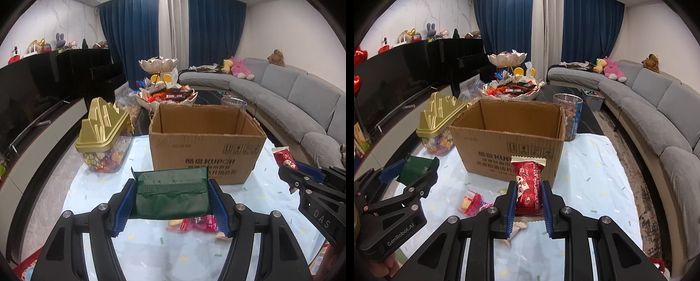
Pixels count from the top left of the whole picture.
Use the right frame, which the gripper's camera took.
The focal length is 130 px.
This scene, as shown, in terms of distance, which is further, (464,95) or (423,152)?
(464,95)

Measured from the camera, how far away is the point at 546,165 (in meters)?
0.247

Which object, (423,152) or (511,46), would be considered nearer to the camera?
(423,152)

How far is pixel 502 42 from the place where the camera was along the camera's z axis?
1911 millimetres

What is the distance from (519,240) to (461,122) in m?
0.287

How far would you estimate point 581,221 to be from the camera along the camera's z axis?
6.1cm

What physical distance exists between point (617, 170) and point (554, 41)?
2.607 meters

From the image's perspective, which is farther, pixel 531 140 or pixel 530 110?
pixel 530 110

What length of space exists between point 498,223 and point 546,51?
2.679 meters

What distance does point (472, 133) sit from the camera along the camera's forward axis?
235 millimetres

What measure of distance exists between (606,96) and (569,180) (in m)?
1.519

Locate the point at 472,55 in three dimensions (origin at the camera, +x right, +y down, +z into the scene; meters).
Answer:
(-0.836, -1.364, 1.479)

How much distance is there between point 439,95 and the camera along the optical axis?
0.350m

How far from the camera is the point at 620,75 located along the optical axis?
1.529 meters

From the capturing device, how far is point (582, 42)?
70.23 inches

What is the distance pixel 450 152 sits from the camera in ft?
1.316

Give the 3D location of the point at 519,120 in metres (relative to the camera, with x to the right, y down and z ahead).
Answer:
(-0.026, -0.078, 0.363)
